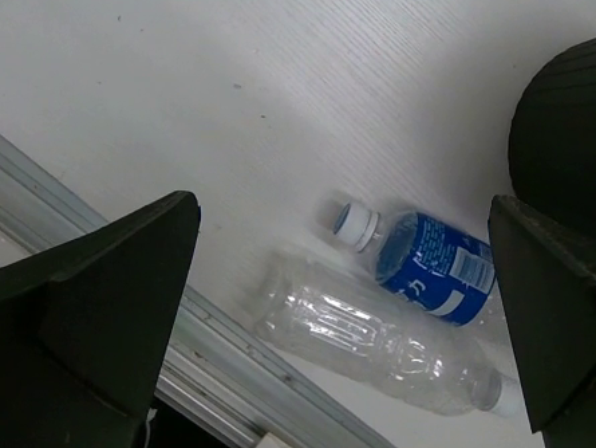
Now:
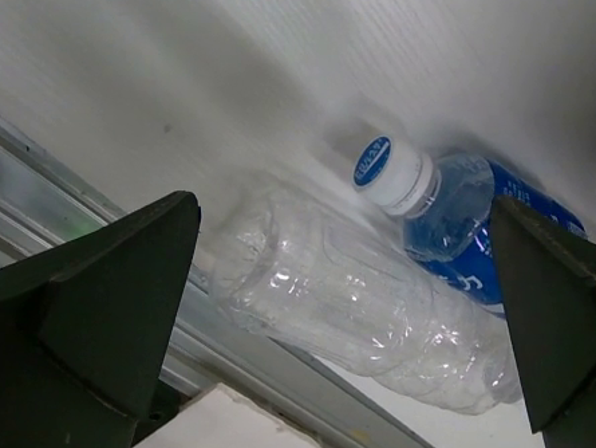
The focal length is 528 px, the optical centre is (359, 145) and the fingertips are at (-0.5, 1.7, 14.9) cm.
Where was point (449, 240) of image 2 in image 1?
[396, 260]
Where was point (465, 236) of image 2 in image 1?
[404, 253]
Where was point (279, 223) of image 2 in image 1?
[295, 287]
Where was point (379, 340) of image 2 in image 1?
[365, 346]
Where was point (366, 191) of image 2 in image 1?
[338, 236]
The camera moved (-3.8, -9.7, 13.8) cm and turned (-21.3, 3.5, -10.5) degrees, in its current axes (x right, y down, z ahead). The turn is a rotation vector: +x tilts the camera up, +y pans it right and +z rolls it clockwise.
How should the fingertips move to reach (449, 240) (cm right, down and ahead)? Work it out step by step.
Match in image 1: (396, 260)
Lens distortion: small
With the camera's turn undone = (396, 260) rotated by (21.3, -3.5, 10.5) degrees = (360, 64)
Parallax in y = 64 - 240 = -176 px
Pixels from centre = 64 - 145 = -81 px
Depth = (focal length * move down - pixels from centre * move ahead) / parallax = (528 * (-9.7) - (-81) * 13.8) / (-176) = (-5121.6 - (-1117.8)) / (-176) = -4003.8 / (-176) = 22.7 cm
Right of the camera = (x - centre x) * depth / focal length = (449 - 359) * 22.7 / 528 = 3.9 cm
Down from the camera = (y - centre y) * depth / focal length = (240 - 145) * 22.7 / 528 = 4.1 cm
From the fingertips = (right, down, depth) - fingertips = (3.9, 4.1, 22.7) - (-0.5, 1.7, 14.9) = (4.4, 2.4, 7.8) cm
Is that point where the fingertips would close? no
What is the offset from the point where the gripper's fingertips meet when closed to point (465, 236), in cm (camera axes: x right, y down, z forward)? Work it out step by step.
Match in image 1: (404, 253)
Lens distortion: small
With the camera's turn undone = (404, 253) rotated by (21.3, -3.5, 10.5) degrees = (369, 59)
Parallax in y = 59 - 236 = -177 px
Pixels from centre = 59 - 145 = -86 px
Depth = (focal length * move down - pixels from centre * move ahead) / parallax = (528 * (-9.7) - (-86) * 13.8) / (-177) = (-5121.6 - (-1186.8)) / (-177) = -3934.8 / (-177) = 22.2 cm
Right of the camera = (x - centre x) * depth / focal length = (465 - 359) * 22.2 / 528 = 4.5 cm
Down from the camera = (y - centre y) * depth / focal length = (236 - 145) * 22.2 / 528 = 3.8 cm
From the fingertips = (right, down, depth) - fingertips = (4.5, 3.8, 22.2) - (-0.5, 1.7, 14.9) = (5.0, 2.1, 7.3) cm
Is that point where the fingertips would close? no
